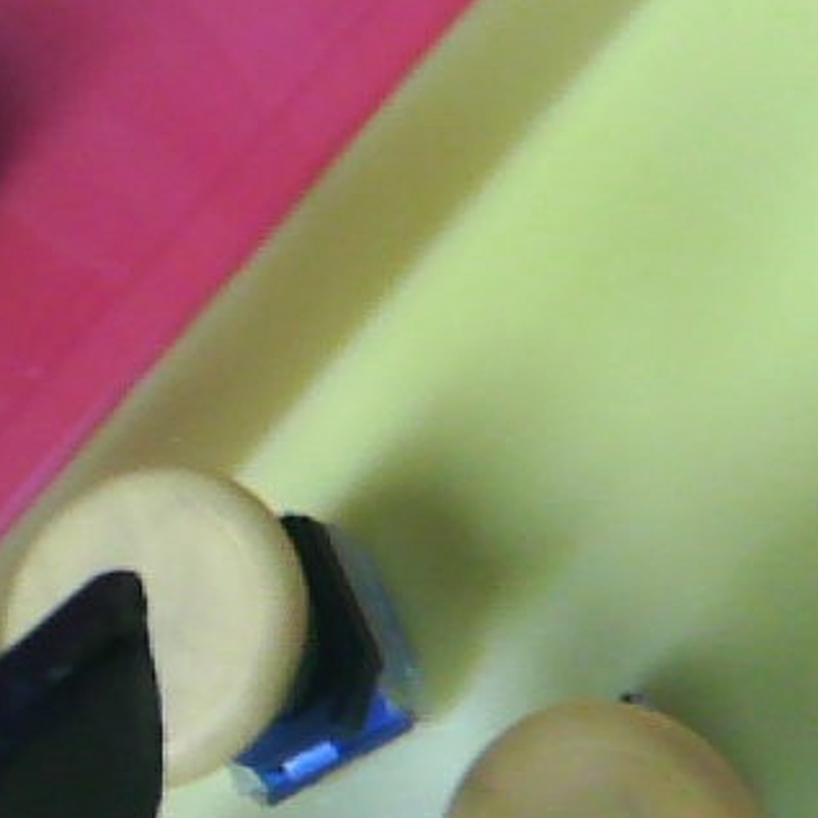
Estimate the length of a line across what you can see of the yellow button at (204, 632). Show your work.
True size ~ 3.8 cm
Edge pixels: (66, 508), (282, 703)
Apparent size = sqrt((282 - 66)**2 + (703 - 508)**2) = 291 px
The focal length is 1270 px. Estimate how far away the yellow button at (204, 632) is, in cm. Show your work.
Distance = focal length * true size / apparent size = 1270 * 3.8 / 291 = 16.6 cm
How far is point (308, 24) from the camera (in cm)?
26.8
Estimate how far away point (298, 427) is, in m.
0.241
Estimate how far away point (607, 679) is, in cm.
21.6
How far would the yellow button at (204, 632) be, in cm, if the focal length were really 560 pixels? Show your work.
Distance = focal length * true size / apparent size = 560 * 3.8 / 291 = 7.3 cm
